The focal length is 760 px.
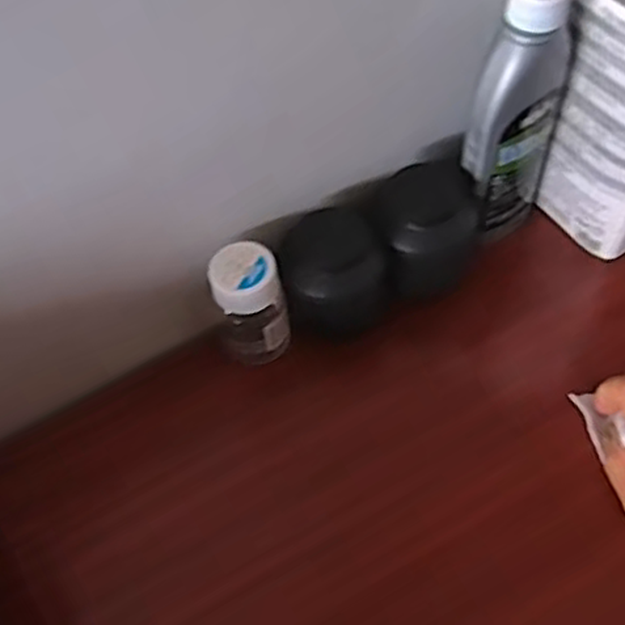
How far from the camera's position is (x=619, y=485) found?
417mm

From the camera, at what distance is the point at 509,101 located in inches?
17.71

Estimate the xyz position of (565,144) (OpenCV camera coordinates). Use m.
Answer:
(0.160, -0.101, 0.501)

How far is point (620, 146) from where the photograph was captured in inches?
18.28

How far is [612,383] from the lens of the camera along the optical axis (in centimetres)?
42.9

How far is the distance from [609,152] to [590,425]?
0.536ft

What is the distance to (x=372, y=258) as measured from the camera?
46.9 centimetres

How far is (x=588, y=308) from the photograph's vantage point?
577 millimetres

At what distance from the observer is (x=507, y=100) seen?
449 millimetres

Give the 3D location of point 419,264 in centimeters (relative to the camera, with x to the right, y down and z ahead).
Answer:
(6.8, -2.7, 48.9)

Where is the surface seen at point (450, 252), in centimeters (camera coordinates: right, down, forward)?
(8.8, -3.5, 49.4)

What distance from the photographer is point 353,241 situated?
18.26 inches

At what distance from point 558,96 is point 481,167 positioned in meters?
0.06

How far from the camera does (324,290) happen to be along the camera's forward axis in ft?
1.51
